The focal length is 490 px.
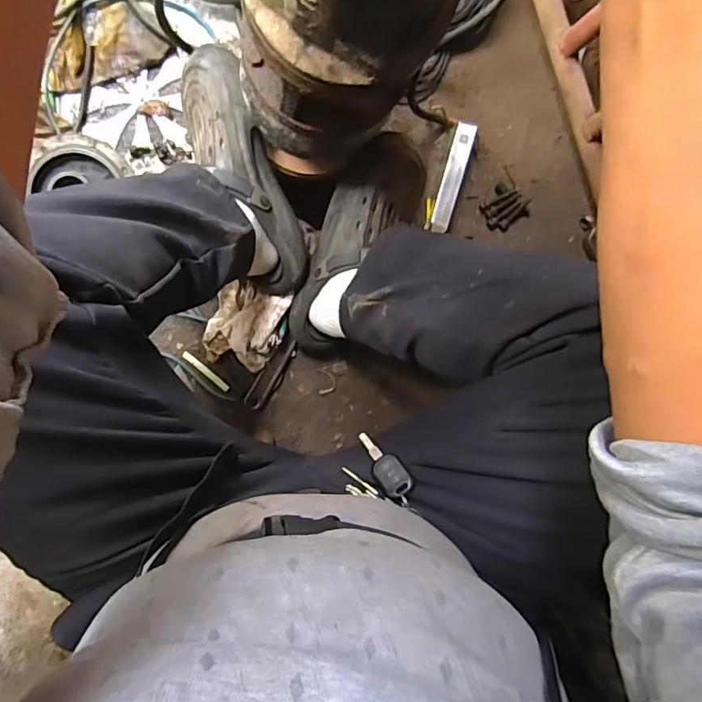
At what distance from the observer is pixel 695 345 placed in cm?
20.5

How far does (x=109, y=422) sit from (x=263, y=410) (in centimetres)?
41.5

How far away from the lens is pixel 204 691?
0.581 ft

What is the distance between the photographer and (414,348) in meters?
0.54

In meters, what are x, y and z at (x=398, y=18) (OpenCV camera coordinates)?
(0.028, -0.221, 0.345)

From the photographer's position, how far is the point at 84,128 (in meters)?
0.68

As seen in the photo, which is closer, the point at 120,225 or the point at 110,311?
the point at 110,311

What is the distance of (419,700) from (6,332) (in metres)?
0.22

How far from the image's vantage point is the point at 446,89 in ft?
2.54

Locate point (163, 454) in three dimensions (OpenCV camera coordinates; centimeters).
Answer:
(-15.2, 8.3, 37.1)

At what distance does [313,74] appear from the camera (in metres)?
0.39

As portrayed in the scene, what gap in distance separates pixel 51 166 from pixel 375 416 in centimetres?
59.8

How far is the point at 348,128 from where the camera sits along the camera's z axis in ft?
1.69

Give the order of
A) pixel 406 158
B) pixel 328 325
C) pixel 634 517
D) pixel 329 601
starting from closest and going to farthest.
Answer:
pixel 634 517, pixel 329 601, pixel 406 158, pixel 328 325

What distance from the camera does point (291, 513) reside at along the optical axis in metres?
0.35

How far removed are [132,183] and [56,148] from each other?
0.853 feet

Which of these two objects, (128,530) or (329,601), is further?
(128,530)

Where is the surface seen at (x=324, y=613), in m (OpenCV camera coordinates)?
(-0.016, 0.139, 0.255)

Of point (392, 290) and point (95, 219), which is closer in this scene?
point (95, 219)

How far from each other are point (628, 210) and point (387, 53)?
0.25m

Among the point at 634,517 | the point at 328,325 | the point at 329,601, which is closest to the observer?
the point at 634,517

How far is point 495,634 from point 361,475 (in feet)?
0.62

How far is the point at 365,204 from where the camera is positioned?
63.1 cm
